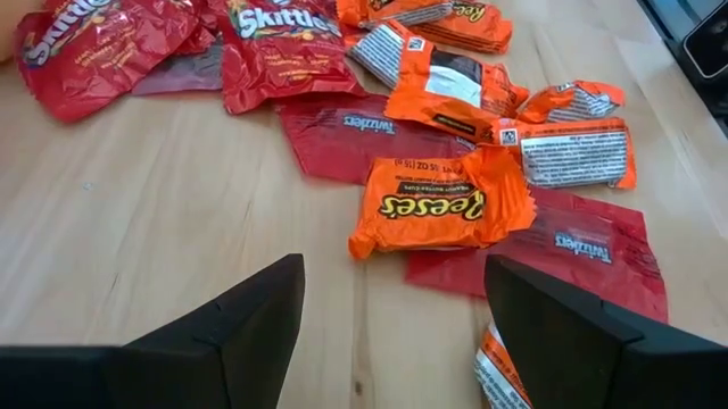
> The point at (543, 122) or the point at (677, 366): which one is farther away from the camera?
The point at (543, 122)
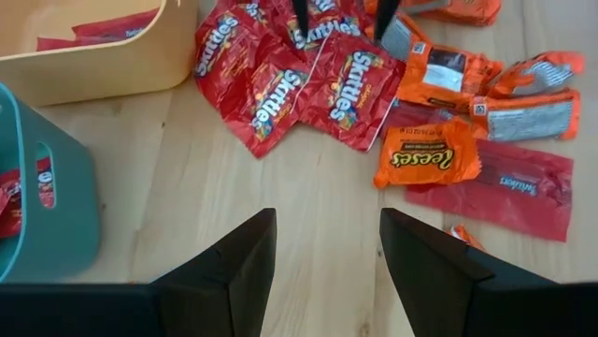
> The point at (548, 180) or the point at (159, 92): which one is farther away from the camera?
The point at (159, 92)
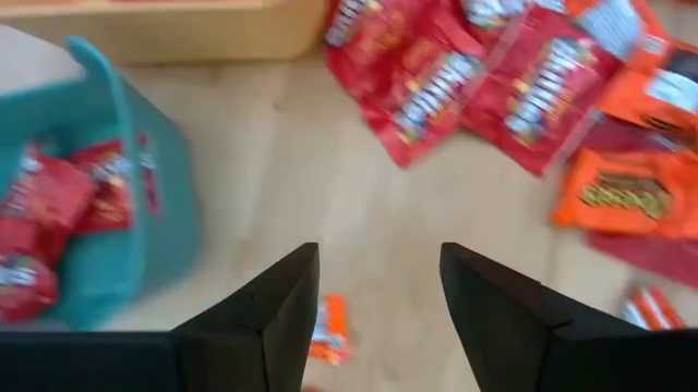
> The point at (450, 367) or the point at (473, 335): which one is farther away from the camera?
The point at (450, 367)
